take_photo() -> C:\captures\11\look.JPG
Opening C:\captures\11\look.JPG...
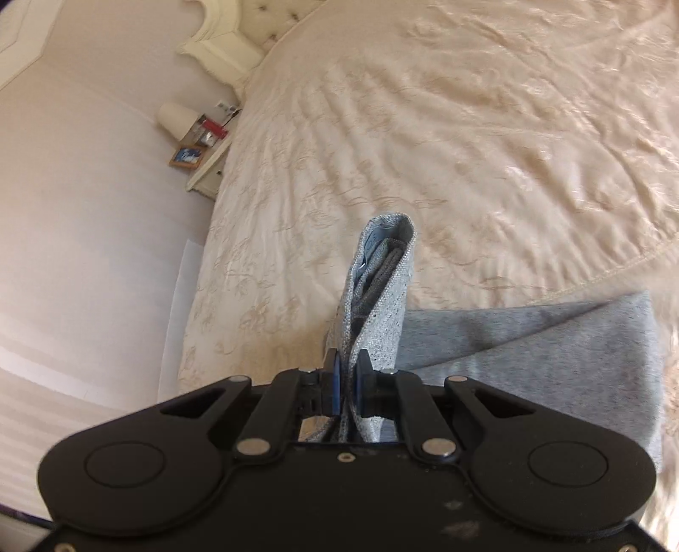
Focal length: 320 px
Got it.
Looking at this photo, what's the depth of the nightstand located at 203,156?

165.8 centimetres

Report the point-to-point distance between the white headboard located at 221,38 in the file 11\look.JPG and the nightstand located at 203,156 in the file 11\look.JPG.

73.1 centimetres

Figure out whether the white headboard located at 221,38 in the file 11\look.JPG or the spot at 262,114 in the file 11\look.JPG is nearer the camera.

the spot at 262,114 in the file 11\look.JPG

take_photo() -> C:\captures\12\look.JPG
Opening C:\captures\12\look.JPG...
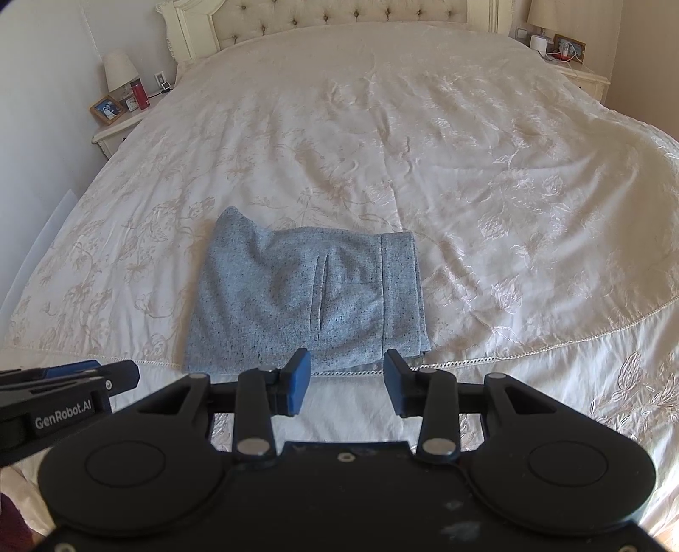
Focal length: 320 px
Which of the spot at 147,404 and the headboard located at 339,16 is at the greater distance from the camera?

the headboard located at 339,16

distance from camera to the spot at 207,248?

44.8 centimetres

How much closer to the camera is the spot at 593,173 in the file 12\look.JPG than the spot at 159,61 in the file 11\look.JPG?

78.6 centimetres

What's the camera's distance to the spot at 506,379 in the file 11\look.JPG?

26.1 centimetres

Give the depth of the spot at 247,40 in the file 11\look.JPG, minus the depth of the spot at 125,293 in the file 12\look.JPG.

82.2 centimetres

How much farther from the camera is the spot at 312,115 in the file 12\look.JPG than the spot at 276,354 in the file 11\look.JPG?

24.0 centimetres

